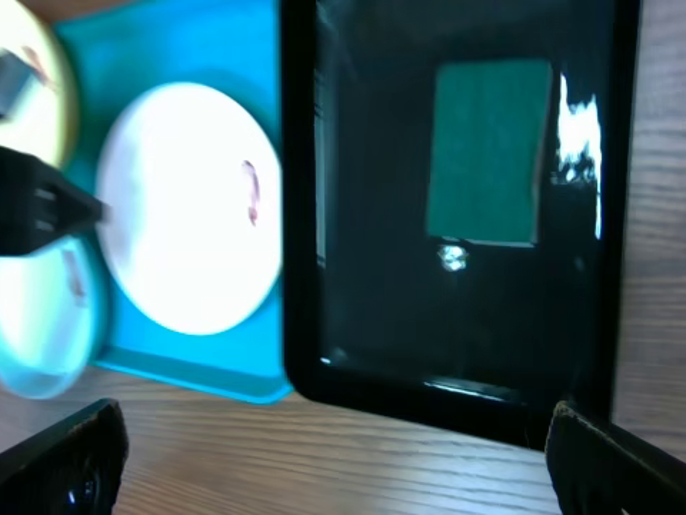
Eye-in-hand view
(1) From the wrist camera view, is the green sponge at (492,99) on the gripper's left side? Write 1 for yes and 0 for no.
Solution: 0
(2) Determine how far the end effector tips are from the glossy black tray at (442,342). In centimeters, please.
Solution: 20.5 cm.
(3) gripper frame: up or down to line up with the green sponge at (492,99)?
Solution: Up.
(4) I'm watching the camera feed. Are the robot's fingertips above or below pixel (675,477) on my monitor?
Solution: Above.
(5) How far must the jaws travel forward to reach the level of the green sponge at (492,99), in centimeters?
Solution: 17.5 cm.
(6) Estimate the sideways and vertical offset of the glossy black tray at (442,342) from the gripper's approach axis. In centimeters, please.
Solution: Right by 6.6 cm; down by 9.7 cm.
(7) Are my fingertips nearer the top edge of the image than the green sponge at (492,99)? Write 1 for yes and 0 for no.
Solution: 0.
